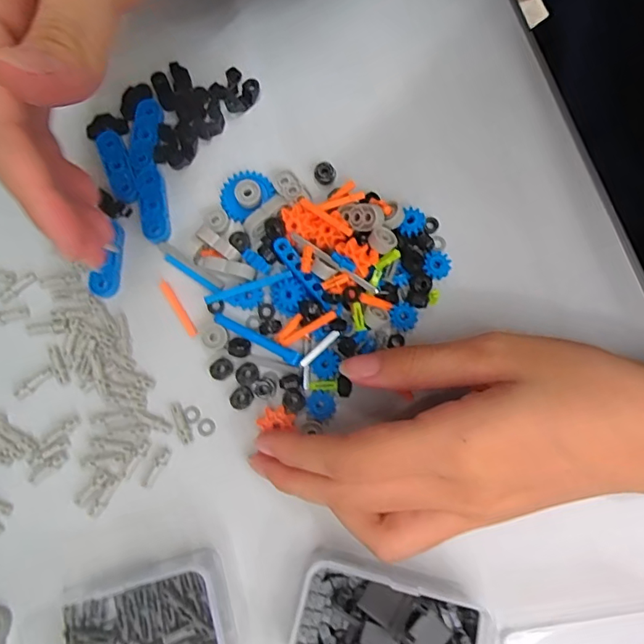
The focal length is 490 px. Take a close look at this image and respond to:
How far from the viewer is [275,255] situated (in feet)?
0.76

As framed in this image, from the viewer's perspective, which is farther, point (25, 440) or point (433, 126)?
point (433, 126)

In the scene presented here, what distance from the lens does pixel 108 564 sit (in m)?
0.21

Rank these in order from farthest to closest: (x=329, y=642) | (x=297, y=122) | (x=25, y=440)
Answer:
(x=297, y=122), (x=25, y=440), (x=329, y=642)

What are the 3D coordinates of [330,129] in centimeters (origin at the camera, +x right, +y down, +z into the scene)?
(0.5, -10.0, 25.3)

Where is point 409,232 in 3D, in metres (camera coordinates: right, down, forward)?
(0.041, -0.042, 0.230)

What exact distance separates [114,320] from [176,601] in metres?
0.13

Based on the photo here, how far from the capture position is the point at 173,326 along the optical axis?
234 mm

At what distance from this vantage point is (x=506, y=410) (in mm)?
170

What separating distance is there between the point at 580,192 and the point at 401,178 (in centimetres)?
9.3

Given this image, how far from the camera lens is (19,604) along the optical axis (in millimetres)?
210

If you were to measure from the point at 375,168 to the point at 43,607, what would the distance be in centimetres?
25.1

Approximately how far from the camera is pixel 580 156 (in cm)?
25.6

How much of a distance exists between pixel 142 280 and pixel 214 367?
2.20 inches

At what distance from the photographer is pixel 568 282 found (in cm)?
24.0

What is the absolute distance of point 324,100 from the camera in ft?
0.84

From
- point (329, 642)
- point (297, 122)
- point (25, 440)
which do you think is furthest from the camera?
point (297, 122)

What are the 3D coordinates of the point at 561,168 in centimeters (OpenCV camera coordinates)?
(12.4, -7.9, 25.3)

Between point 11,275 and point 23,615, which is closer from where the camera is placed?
point 23,615

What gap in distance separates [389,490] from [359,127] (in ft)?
0.59

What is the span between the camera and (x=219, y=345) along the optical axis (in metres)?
0.23

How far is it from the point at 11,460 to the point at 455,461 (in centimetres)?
19.2

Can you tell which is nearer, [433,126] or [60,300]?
[60,300]
